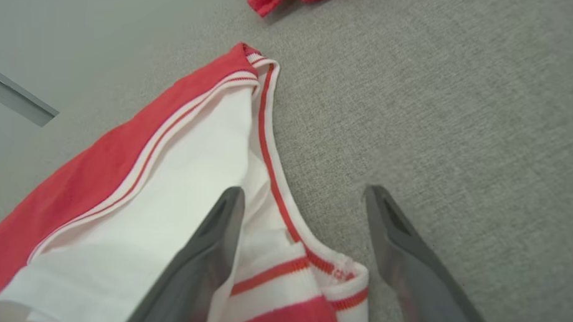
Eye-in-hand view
Looking through the camera, the spot at pixel x=311, y=36 is about eighteen centimetres away.
A straight line from the white sleeve at pixel x=175, y=196 to the spot at pixel x=497, y=245 would be twelve centimetres long.
As the crow flies, the spot at pixel x=392, y=259 to the spot at pixel x=107, y=40 is seventy-two centimetres.
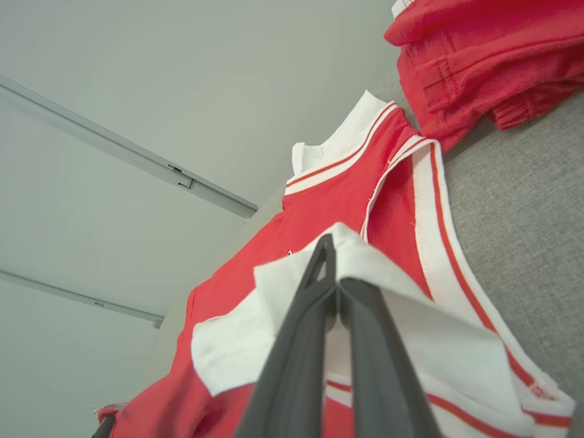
Looking through the camera, the spot at pixel x=19, y=314 is about one hundred twenty-nine centimetres away.
A straight line from the spot at pixel x=135, y=182 to the spot at pixel x=528, y=219 would be eighty-seven centimetres long.
As the crow flies, the spot at pixel x=146, y=302 to the spot at pixel x=19, y=314 is forty-nine centimetres.
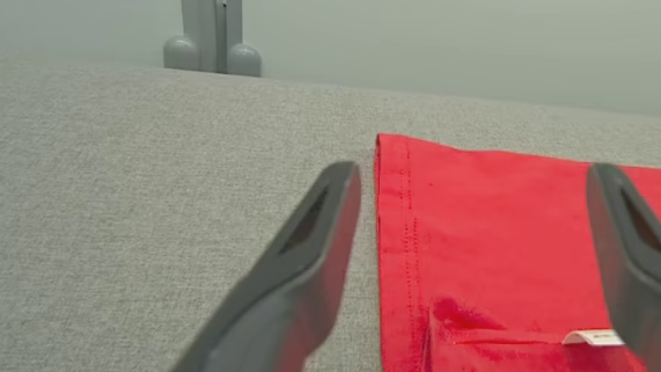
Looking through the camera, the spot at pixel x=79, y=208 is about twenty-seven centimetres away.
A straight line from the spot at pixel x=618, y=225 to the spot at pixel x=580, y=128 would be thirty-three centimetres long.
As the crow flies, the spot at pixel x=79, y=208 to the spot at pixel x=188, y=260 is six centimetres.
